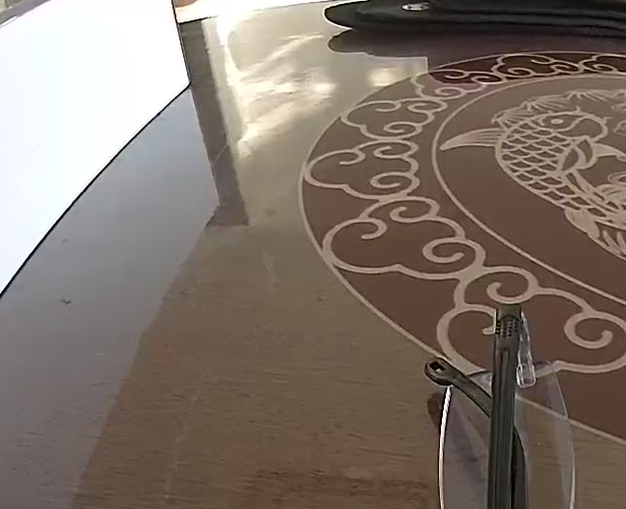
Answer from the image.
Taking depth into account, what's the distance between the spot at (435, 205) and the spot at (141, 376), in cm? roughly 12 centimetres
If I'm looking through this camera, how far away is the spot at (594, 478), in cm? The depth is 12 centimetres.
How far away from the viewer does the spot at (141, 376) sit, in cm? I'd say 17 centimetres.
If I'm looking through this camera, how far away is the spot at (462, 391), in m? Approximately 0.14 metres.
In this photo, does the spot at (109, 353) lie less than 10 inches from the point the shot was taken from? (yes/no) yes
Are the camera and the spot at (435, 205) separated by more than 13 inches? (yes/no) no
